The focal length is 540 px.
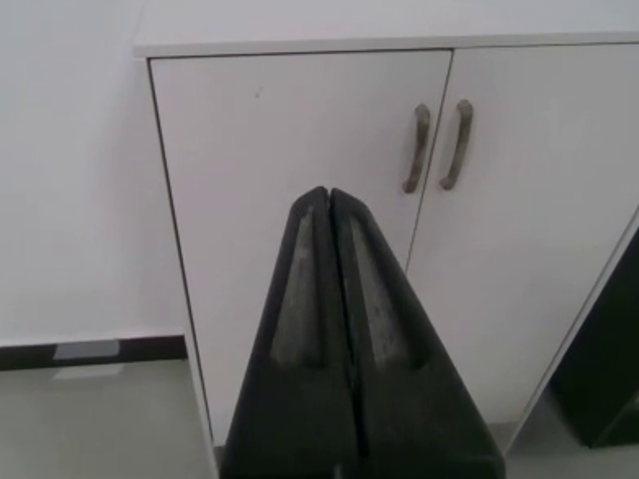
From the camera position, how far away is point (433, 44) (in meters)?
0.374

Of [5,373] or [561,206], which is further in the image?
[5,373]

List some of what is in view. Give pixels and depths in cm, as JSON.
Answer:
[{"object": "grey floor", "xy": [10, 435], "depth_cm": 79.9}, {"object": "white cabinet", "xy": [254, 141], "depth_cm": 39.8}]

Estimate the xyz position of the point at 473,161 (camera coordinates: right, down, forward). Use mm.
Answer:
(129, -66, 455)

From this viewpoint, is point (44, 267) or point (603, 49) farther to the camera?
point (44, 267)

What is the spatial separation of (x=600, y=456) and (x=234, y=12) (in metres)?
0.853

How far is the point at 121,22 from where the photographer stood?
0.535 metres

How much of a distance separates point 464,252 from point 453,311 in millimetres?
93

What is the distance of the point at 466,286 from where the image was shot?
57.1 centimetres

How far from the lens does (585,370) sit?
853 millimetres

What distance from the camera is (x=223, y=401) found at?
0.631 metres

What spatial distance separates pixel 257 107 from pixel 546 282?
0.377m

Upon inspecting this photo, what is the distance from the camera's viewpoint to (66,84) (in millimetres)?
568

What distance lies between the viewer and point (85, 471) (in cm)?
77.3

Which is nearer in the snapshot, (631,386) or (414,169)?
(414,169)

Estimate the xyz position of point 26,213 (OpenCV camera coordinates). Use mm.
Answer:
(-387, -34, 680)

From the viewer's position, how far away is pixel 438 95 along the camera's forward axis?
1.298 feet

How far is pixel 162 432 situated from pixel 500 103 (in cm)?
69.6
